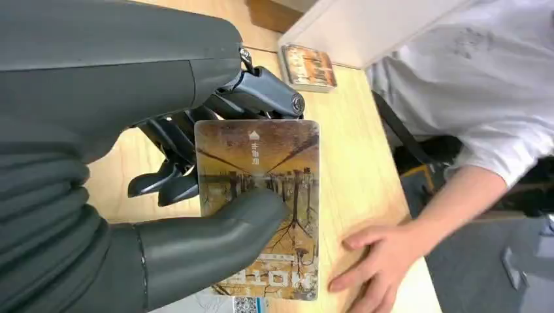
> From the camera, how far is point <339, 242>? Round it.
35cm
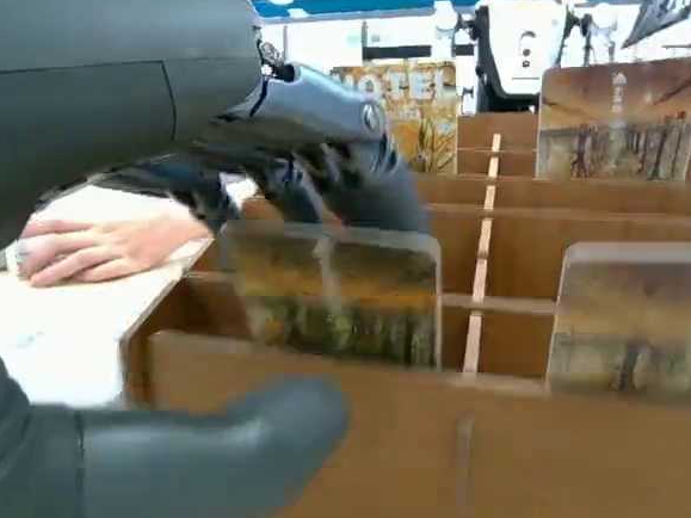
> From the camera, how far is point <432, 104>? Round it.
19cm
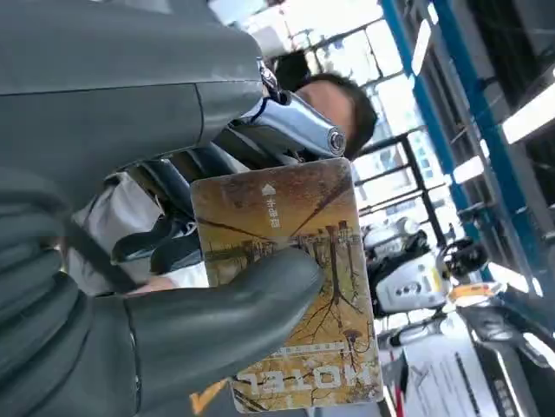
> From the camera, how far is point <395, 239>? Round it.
169cm
